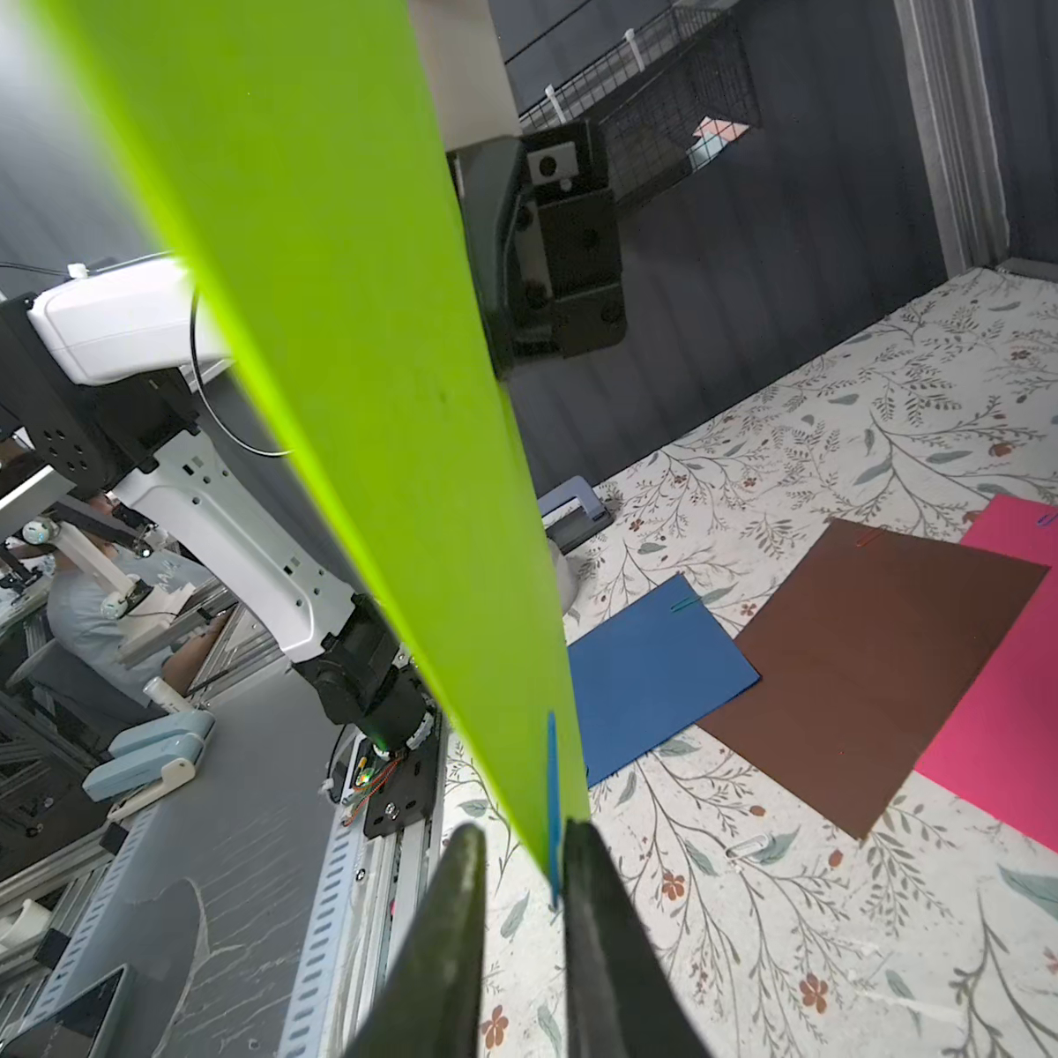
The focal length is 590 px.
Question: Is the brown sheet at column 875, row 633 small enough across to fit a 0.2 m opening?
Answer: yes

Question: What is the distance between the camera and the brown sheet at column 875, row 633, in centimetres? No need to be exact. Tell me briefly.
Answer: The z-distance from the camera to the brown sheet at column 875, row 633 is 41 cm.

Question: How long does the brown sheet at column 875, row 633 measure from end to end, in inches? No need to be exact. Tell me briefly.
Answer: The longest visible dimension of the brown sheet at column 875, row 633 is 8 in.

